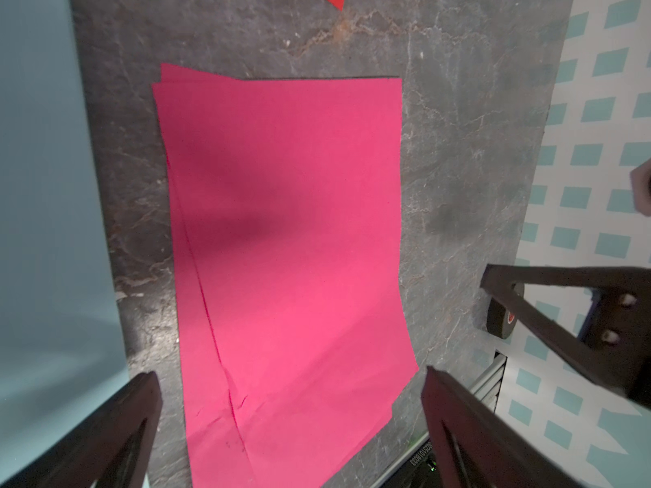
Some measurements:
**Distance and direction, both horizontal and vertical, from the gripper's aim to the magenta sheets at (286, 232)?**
Roughly 0.0 inches left and 1.0 inches up.

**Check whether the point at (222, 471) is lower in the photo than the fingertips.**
Yes.

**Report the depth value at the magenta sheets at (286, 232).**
It's about 5.5 inches away.

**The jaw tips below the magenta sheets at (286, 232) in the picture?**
Yes.

